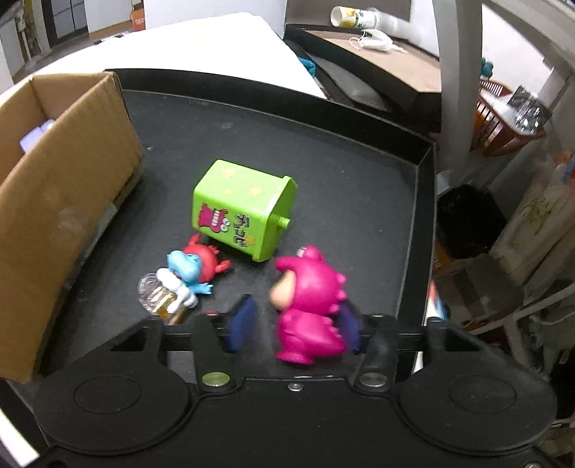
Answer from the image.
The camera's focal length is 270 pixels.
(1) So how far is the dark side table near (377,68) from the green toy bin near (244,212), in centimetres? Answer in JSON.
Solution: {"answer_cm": 33.9}
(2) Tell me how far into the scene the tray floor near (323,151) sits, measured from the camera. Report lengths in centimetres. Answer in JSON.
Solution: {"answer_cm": 23.4}
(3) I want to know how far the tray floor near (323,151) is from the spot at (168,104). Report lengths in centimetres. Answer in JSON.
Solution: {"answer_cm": 18.4}
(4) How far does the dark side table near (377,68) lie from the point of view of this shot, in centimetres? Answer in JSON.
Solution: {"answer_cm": 33.0}
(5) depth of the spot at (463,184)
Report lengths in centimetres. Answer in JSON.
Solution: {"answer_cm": 50.4}
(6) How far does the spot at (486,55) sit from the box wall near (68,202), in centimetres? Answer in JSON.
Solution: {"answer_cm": 82.3}
